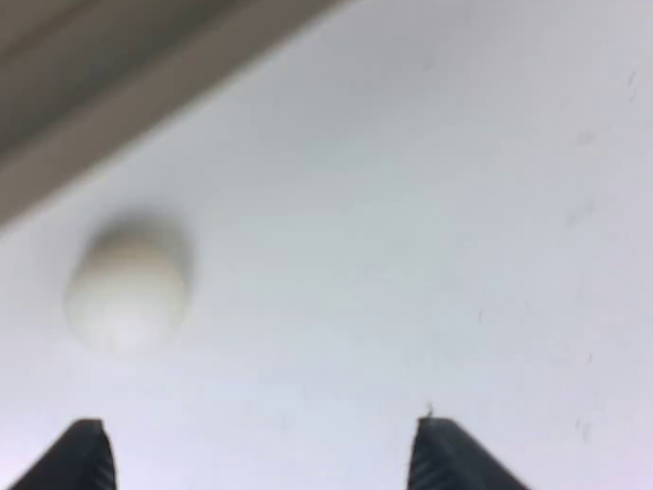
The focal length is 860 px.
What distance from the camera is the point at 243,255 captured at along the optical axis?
1.002 feet

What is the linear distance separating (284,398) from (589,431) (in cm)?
11.3

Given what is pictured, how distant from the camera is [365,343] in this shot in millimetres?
311

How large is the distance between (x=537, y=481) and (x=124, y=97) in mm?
206

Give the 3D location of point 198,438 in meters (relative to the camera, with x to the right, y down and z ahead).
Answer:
(-0.045, 0.068, 0.298)

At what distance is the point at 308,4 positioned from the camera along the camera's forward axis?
0.223m

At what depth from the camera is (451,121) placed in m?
0.323

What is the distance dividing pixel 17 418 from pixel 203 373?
0.066 meters

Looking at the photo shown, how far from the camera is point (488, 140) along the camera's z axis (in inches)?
12.78

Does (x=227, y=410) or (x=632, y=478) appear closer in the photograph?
(x=227, y=410)

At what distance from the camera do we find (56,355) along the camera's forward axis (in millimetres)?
292

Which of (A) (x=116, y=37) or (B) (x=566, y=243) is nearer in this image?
(A) (x=116, y=37)

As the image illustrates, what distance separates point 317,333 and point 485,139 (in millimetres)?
95

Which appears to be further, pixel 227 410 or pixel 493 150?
pixel 493 150

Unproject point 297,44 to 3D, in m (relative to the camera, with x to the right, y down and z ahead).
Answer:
(-0.011, -0.073, 0.314)

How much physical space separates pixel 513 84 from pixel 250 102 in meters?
0.098

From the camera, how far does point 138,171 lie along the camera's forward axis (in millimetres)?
301

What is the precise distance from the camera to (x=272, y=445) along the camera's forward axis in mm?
303

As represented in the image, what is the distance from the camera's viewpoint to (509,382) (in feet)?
1.049

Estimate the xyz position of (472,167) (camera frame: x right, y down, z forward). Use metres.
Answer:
(0.053, -0.028, 0.323)
